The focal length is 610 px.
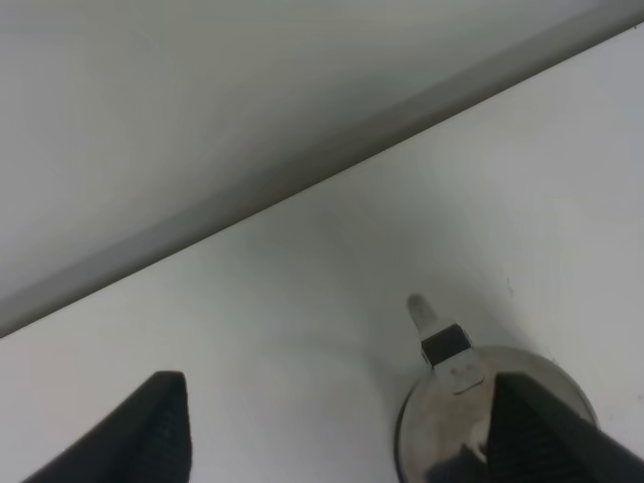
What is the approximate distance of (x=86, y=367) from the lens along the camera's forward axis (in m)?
0.388

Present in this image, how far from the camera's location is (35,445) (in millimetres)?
377

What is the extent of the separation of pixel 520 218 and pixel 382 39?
0.437 ft

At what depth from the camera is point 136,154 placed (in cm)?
36.3

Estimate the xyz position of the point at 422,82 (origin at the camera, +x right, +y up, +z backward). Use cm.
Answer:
(7.0, 10.8, -42.5)

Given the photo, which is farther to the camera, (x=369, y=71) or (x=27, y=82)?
(x=369, y=71)

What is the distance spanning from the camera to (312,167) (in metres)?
0.461

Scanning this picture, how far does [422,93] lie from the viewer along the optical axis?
43.6 centimetres

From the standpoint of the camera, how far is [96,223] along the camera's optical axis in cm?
40.8

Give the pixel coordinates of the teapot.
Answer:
(459,427)

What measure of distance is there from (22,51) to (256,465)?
9.31 inches

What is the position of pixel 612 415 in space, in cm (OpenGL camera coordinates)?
(14.3, -8.7, -30.3)

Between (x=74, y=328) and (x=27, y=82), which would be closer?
(x=27, y=82)

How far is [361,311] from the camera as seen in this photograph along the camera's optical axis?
356mm

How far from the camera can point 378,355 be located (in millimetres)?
343

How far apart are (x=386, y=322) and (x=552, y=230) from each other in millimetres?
106

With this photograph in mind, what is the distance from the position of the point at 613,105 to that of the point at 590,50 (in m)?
0.042
